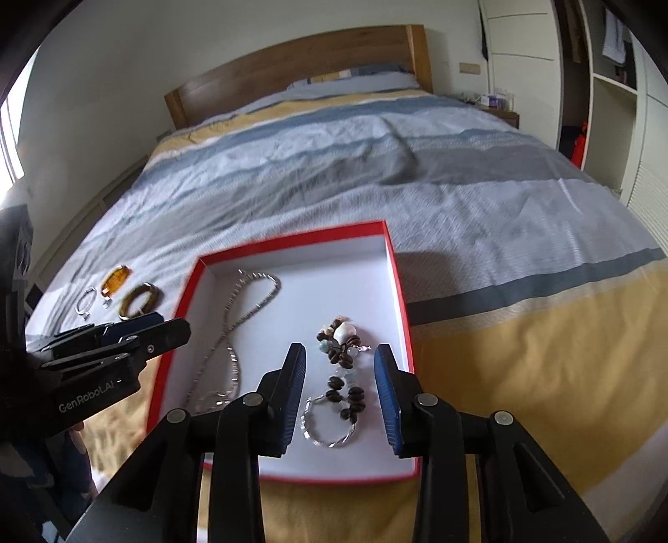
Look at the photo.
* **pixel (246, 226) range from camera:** 34.6 centimetres
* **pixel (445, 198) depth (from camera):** 29.2 centimetres
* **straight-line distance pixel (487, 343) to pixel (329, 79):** 166.7 centimetres
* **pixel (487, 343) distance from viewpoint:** 16.9 centimetres
